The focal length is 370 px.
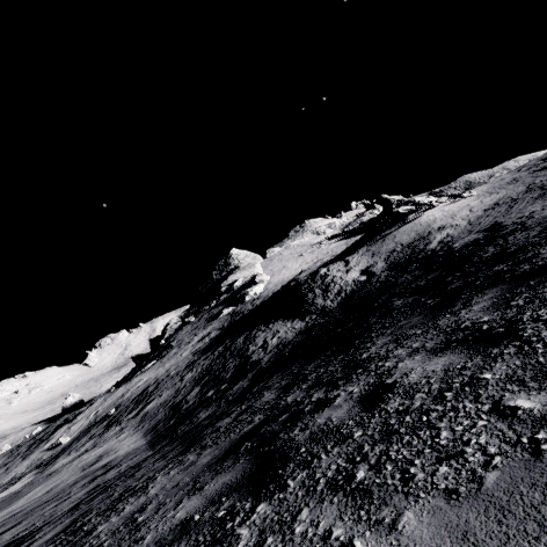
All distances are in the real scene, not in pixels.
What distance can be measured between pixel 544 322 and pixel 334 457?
1875mm

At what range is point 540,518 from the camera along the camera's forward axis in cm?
114

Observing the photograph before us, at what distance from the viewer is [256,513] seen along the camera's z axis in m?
2.09

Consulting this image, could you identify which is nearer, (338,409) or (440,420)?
(440,420)

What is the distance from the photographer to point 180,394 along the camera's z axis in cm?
1893

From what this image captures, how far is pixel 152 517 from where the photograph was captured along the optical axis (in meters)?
3.12

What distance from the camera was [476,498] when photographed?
1.35 metres

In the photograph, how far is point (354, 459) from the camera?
217 centimetres

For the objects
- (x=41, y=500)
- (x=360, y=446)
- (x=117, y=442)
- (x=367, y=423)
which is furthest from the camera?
(x=117, y=442)

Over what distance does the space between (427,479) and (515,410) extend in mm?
585

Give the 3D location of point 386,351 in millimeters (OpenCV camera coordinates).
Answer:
(1493, 1088, 5095)

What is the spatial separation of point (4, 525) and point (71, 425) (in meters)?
24.1

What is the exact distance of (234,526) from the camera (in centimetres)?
207

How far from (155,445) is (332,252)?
47.3 metres

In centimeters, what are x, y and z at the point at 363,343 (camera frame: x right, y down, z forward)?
(167, 138, 715)

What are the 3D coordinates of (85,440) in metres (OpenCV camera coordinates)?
(-12.14, 10.83, 21.89)

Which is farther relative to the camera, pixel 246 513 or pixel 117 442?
pixel 117 442

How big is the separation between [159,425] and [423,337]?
529 inches

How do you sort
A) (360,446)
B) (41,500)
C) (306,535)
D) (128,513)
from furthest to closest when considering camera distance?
(41,500), (128,513), (360,446), (306,535)

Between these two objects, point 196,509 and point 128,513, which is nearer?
point 196,509

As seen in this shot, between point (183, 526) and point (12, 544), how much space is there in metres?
6.47

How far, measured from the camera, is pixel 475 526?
1.22 meters

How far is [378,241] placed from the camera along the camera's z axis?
26.1 m
